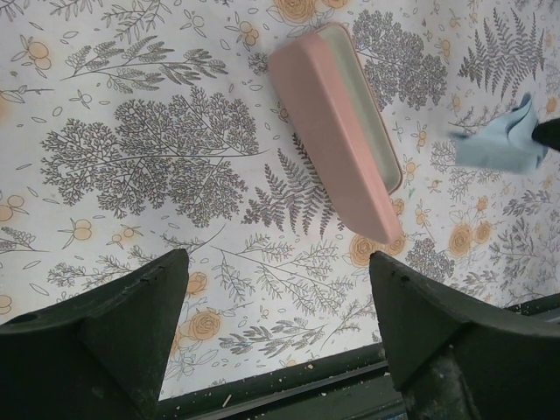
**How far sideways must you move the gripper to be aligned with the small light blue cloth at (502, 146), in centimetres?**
18.7 right

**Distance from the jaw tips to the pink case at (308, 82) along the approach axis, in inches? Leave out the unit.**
4.9

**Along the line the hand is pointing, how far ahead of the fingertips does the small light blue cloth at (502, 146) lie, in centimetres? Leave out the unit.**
14.6

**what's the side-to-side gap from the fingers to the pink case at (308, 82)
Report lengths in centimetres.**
1.9 right

